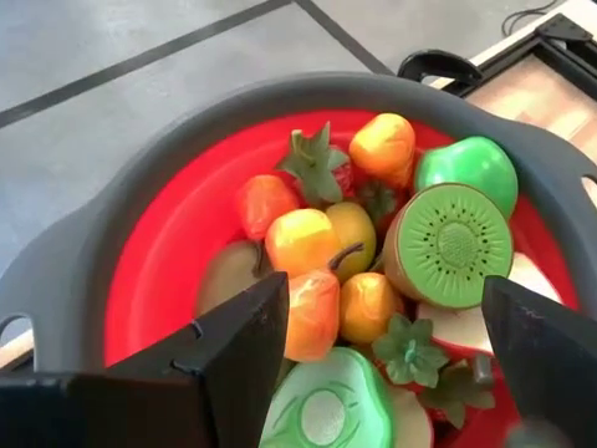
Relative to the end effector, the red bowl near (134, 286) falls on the left.
